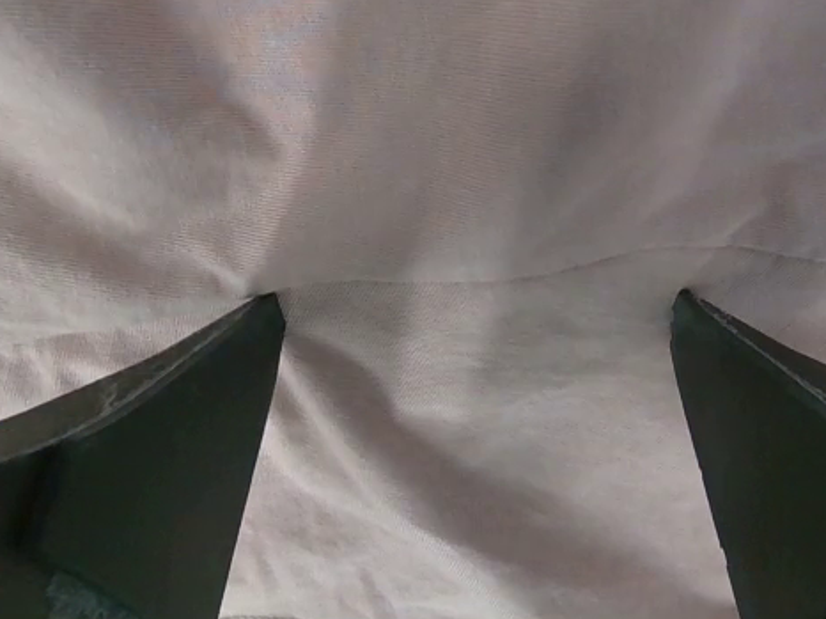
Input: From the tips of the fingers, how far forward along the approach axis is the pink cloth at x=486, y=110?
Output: About 1.1cm.
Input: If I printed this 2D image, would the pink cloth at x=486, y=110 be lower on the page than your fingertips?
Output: No.
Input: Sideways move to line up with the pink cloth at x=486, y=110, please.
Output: Right: 0.3cm.
